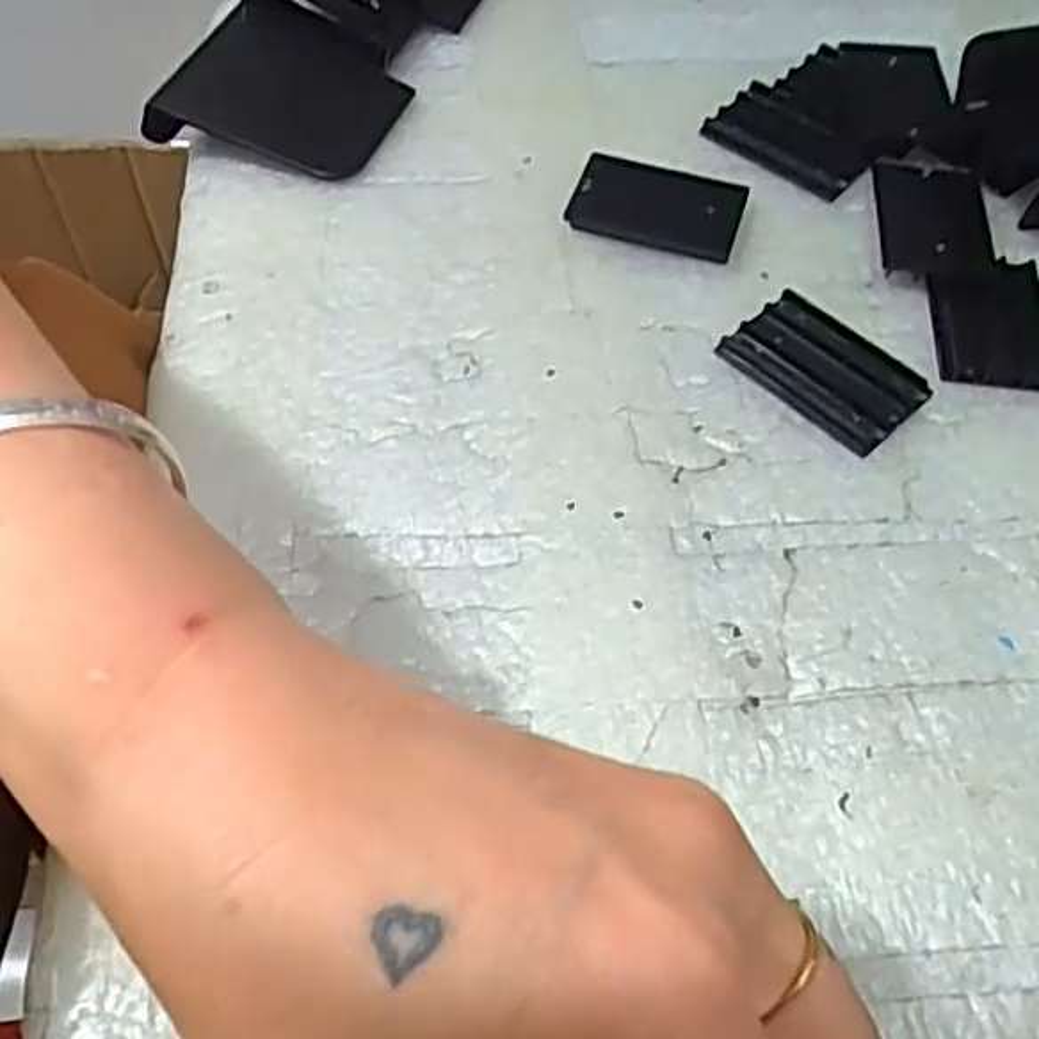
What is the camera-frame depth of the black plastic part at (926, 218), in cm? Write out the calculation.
Edge pixels: (876, 217), (987, 217)
Physical size across the view: about 3.7 cm
Size in the image = 987 - 876 = 111 px
Focal length: about 1060 px
Depth = focal length * physical size / size in the image = 1060 * 3.7 / 111 = 35.3 cm
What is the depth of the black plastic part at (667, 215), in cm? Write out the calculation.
Edge pixels: (574, 189), (739, 227)
Physical size across the view: about 5.6 cm
Size in the image = sqrt((739 - 574)^2 + (227 - 189)^2) = 169 px
Depth = focal length * physical size / size in the image = 1060 * 5.6 / 169 = 35.1 cm
